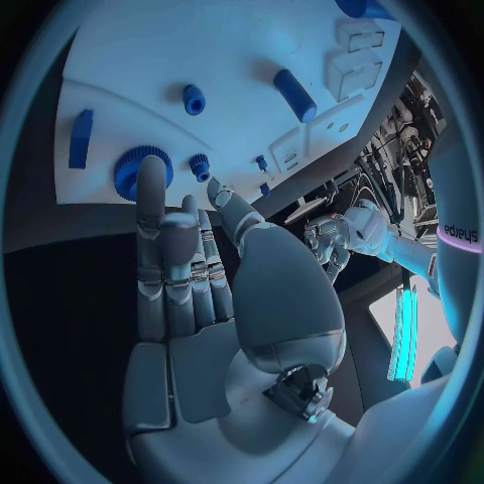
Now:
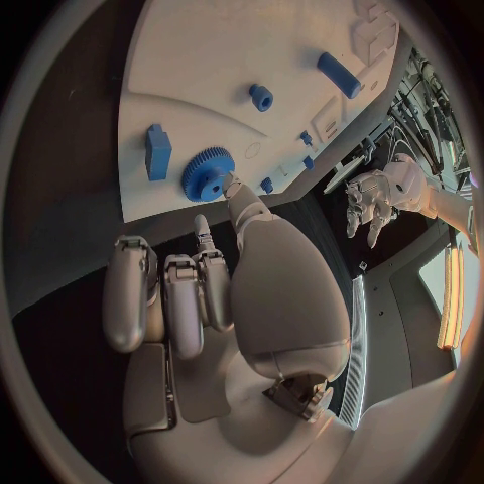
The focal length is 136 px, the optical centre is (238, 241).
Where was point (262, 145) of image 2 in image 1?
[208, 158]
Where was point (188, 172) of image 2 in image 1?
[118, 167]
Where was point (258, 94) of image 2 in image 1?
[188, 95]
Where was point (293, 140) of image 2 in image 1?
[247, 162]
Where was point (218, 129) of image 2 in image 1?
[153, 128]
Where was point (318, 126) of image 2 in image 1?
[276, 154]
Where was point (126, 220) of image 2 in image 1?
[58, 202]
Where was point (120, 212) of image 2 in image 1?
[54, 192]
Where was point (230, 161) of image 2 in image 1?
[167, 166]
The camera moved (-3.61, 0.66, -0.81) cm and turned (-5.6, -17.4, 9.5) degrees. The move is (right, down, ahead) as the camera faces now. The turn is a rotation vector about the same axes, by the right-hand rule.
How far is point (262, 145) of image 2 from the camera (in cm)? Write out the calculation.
In image 1: (208, 158)
Lens distortion: too large to triangulate
Estimated depth ≈ 15.5 cm
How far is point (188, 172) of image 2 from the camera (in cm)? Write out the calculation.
In image 1: (118, 167)
Lens distortion: too large to triangulate
Estimated depth ≈ 11.6 cm
